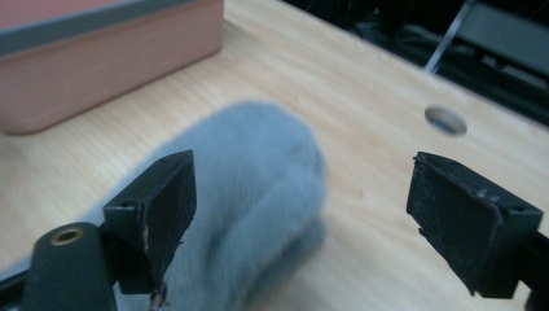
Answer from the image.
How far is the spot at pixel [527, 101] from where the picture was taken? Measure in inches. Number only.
56.5
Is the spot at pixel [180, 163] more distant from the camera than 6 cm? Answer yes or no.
Yes.
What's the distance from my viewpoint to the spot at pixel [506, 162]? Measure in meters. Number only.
0.298
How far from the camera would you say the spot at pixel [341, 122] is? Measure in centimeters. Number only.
30.4
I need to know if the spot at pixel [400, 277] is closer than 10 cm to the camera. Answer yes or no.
No.
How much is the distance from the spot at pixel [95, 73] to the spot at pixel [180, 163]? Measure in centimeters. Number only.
21.9
